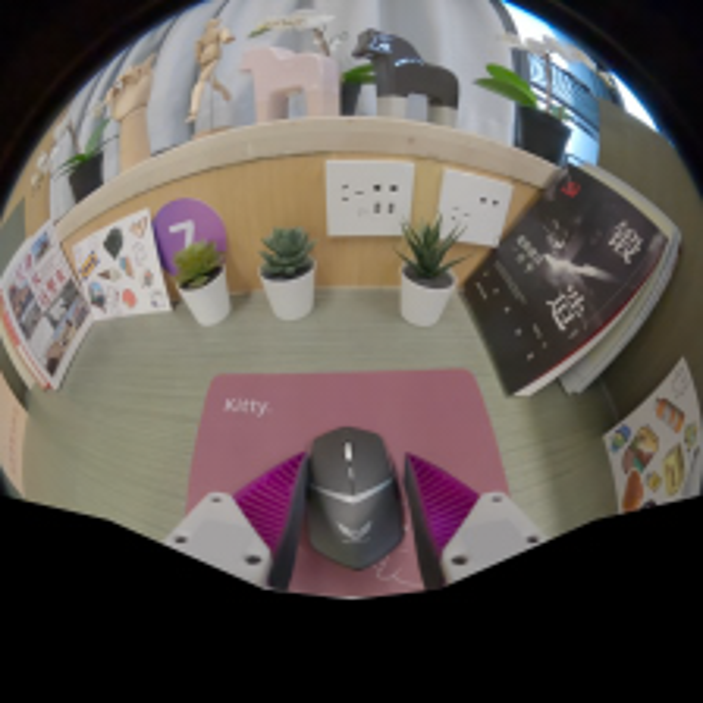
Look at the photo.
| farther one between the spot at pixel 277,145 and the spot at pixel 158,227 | the spot at pixel 158,227 |
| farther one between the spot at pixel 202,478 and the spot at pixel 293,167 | the spot at pixel 293,167 |
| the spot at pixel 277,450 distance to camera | 23.5 cm |
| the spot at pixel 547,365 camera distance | 23.8 cm |
